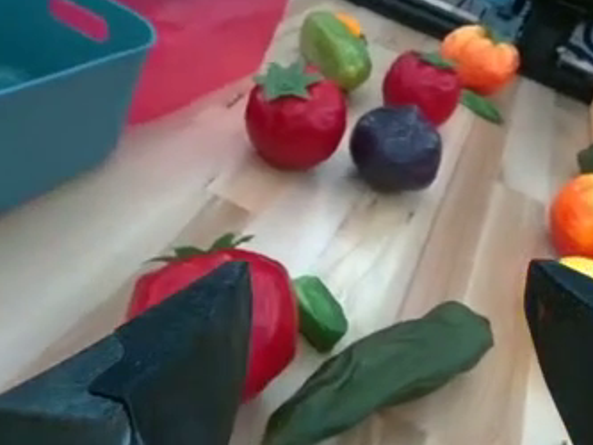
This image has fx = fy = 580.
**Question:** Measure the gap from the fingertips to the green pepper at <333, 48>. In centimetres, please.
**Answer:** 41.0 centimetres

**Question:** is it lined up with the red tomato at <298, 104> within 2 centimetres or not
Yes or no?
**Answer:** no

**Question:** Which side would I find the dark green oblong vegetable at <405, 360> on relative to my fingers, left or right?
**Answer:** right

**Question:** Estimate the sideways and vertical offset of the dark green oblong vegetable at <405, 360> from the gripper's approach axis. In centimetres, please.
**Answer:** right: 1.9 centimetres / down: 9.8 centimetres

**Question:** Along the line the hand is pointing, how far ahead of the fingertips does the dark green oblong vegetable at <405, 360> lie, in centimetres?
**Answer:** 11.1 centimetres

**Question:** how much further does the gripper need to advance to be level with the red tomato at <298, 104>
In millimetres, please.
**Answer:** 255 millimetres

